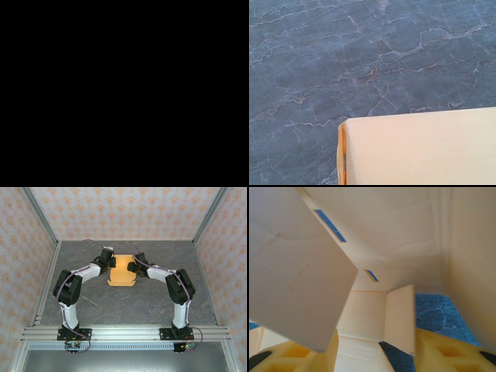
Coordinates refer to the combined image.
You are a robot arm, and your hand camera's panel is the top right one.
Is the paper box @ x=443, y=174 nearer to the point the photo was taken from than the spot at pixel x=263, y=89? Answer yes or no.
yes
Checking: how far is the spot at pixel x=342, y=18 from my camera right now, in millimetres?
244 millimetres
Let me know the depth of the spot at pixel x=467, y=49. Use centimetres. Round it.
25 centimetres
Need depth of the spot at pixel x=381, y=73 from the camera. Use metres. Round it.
0.22 metres
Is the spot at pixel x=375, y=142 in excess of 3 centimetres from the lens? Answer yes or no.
yes
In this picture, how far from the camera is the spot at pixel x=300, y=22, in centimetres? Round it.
23 centimetres
